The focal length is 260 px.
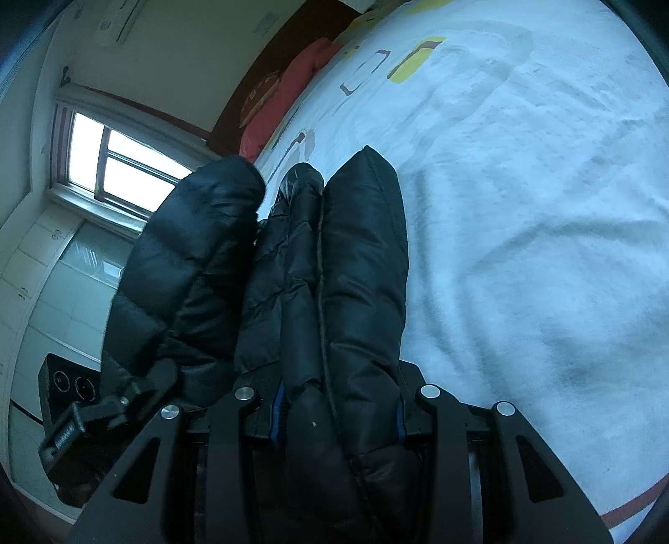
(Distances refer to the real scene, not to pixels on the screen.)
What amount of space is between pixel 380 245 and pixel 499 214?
0.166 ft

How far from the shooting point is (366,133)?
0.667ft

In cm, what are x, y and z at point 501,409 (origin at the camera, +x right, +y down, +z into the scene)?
(4.8, 3.8, 5.7)

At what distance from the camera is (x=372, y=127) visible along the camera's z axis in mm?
198

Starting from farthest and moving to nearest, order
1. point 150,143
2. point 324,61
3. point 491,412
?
point 150,143
point 324,61
point 491,412

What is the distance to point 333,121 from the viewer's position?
306 mm

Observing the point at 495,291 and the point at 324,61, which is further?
the point at 324,61

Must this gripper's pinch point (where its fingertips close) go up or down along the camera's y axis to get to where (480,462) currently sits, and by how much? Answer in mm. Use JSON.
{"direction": "down", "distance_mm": 19}

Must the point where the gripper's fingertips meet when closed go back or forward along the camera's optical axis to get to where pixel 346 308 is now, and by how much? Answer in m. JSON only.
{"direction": "back", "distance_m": 0.039}

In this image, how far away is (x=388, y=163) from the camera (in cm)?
13.4

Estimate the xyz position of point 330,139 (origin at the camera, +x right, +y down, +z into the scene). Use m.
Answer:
(-0.011, -0.176, 0.286)

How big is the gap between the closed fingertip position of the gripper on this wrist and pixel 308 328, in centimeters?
4.7

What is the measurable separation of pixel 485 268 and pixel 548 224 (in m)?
0.030

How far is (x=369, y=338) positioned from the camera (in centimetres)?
8.4

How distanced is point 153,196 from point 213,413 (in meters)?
2.644

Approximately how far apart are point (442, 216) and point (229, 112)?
183.2 cm

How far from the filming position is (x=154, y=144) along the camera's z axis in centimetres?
126.7

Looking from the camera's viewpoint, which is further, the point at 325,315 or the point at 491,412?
the point at 325,315

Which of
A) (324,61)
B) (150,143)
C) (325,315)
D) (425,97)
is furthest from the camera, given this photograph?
(150,143)

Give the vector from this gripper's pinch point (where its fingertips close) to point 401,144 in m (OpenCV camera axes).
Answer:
(0.041, -0.129, 0.024)

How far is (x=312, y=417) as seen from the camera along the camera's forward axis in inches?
2.67

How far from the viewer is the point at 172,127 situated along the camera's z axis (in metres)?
1.318

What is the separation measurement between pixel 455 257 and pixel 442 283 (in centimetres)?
1.1

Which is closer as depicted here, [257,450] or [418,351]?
[257,450]

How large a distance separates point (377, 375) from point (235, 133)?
1883 millimetres

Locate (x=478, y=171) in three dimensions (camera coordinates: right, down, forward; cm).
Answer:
(6.3, -4.9, 9.5)

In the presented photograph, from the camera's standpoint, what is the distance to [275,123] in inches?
40.66
